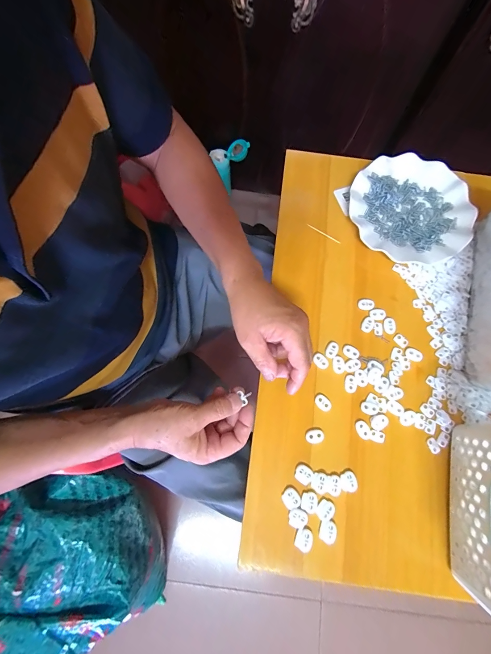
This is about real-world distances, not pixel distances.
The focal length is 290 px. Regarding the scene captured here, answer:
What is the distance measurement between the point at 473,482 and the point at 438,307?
8.74 inches

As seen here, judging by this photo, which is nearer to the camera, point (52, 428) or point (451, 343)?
point (52, 428)

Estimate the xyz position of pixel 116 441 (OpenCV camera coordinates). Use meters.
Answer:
(-0.136, 0.122, 0.307)

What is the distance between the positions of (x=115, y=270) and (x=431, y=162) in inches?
19.49

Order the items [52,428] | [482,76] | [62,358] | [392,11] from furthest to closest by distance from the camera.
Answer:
[482,76] > [392,11] > [52,428] > [62,358]

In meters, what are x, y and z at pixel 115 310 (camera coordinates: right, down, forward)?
(-0.151, -0.019, 0.337)

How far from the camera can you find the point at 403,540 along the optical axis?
34.1 centimetres

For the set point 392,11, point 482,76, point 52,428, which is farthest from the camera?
point 482,76

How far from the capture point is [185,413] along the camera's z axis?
310mm

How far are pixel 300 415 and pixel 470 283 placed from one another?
31.4 cm

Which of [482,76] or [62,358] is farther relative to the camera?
[482,76]

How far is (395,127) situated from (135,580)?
1.211m

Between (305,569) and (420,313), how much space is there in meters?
0.360

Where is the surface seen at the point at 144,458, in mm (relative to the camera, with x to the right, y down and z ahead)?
(-157, 206, 454)

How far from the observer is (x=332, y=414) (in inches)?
14.85

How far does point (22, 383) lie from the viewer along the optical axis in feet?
0.844

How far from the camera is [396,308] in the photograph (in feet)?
1.378

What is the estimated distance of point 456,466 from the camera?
13.55 inches

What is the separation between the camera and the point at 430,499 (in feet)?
1.172

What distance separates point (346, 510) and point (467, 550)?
12.4cm

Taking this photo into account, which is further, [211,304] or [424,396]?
[211,304]

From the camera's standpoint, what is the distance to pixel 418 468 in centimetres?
36.5

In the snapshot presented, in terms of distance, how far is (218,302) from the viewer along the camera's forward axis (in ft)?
1.787
